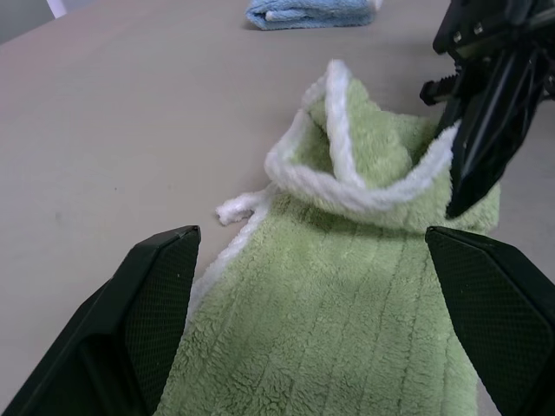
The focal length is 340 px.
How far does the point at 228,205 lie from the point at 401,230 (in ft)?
0.30

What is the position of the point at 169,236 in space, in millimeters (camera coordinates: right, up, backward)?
(-28, -7, -88)

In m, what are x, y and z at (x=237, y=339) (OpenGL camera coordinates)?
(-0.016, -0.053, -0.139)

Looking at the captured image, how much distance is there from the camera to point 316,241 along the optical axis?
0.17 metres

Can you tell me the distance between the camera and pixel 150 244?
80mm

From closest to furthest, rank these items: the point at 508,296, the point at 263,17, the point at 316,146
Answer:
1. the point at 508,296
2. the point at 316,146
3. the point at 263,17

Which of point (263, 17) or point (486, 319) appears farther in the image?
point (263, 17)

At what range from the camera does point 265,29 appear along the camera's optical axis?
418mm

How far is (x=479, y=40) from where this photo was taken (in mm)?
143

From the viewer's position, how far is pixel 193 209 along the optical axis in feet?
0.66

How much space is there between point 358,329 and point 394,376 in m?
0.02

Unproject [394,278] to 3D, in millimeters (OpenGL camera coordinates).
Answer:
(52, -31, -153)

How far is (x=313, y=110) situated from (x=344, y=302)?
0.09 m

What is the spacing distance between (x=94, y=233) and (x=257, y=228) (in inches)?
3.91

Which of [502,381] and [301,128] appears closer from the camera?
[502,381]

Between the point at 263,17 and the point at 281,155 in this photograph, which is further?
the point at 263,17

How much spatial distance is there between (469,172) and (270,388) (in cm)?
11.4

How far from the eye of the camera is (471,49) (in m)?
0.15

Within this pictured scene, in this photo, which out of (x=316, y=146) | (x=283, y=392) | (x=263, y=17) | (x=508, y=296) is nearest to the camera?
(x=508, y=296)

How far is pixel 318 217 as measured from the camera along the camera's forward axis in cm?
17.8

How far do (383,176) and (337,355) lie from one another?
7.7cm

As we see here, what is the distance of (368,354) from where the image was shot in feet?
0.43

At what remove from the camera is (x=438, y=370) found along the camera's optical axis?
0.12 meters
